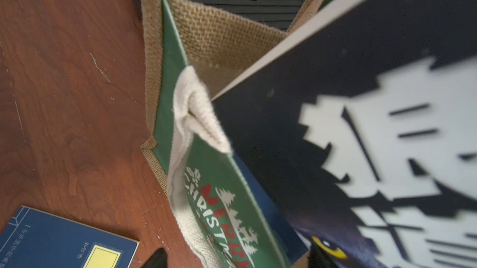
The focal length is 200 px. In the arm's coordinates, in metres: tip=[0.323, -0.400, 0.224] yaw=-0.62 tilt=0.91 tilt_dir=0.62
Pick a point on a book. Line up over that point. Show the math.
Book: pixel (55, 264)
Where the gripper would land: (184, 232)
Gap right in the picture ≈ -0.138 m
Gap up in the picture ≈ -0.027 m
Picture right, in the arm's axes = (cos(yaw), sin(yaw)) = (cos(-0.62), sin(-0.62)) = (0.814, -0.581)
Picture up, in the arm's axes = (-sin(yaw), cos(yaw)) = (0.581, 0.814)
Move = gap right × picture right + gap up × picture up = -0.138 × (0.814, -0.581) + (-0.027) × (0.581, 0.814) = (-0.128, 0.058) m
Target = tip + move = (0.323, -0.400) + (-0.128, 0.058) = (0.195, -0.342) m
Distance to move = √((-0.128)² + 0.058²) = 0.141 m
Lined up before moving (within 0.02 m)? 0.141 ≥ 0.02, so no
